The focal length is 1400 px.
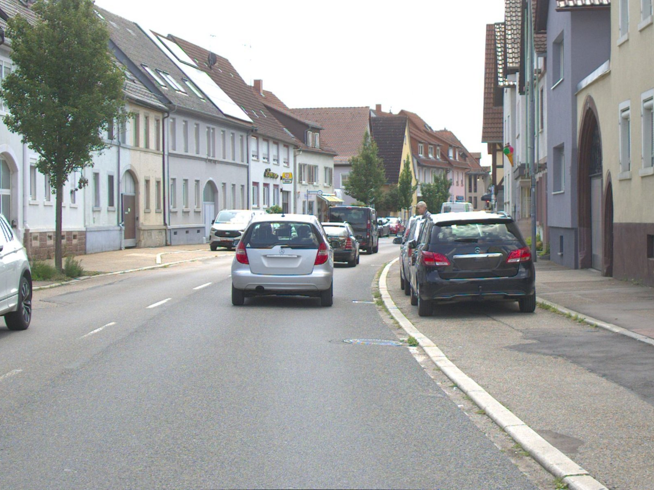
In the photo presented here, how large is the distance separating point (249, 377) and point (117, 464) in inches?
185

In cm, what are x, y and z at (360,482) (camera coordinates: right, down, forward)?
(20, 140, 831)

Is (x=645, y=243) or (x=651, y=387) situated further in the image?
(x=645, y=243)

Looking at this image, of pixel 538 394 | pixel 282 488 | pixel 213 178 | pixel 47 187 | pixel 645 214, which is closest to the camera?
pixel 282 488

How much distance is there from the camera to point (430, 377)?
536 inches

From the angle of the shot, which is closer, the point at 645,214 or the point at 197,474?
the point at 197,474

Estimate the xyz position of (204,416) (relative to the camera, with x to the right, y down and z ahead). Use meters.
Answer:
(-0.93, 1.30, 10.63)

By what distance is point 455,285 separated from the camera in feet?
67.5

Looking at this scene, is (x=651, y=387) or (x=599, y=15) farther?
(x=599, y=15)

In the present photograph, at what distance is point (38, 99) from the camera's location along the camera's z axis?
3765 cm

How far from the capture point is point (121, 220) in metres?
58.6

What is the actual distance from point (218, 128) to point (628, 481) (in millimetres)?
70151

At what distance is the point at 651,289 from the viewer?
2480 centimetres

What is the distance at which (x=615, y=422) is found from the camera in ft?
34.1

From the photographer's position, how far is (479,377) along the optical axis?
13.4 m

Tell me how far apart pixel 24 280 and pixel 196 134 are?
55.7 metres

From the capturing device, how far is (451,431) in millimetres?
10210

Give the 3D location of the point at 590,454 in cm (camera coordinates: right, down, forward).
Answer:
(171, 135, 911)

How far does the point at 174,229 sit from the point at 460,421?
191 ft

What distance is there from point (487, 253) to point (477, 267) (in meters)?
0.29

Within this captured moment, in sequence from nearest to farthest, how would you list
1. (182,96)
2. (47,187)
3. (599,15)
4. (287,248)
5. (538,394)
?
(538,394) < (287,248) < (599,15) < (47,187) < (182,96)

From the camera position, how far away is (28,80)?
37520 mm

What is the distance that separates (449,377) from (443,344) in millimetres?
2937
